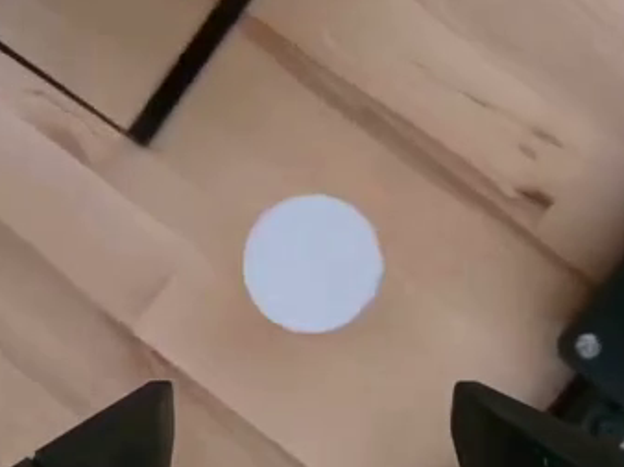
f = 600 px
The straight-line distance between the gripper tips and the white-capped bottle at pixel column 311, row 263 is 9.0 centimetres.
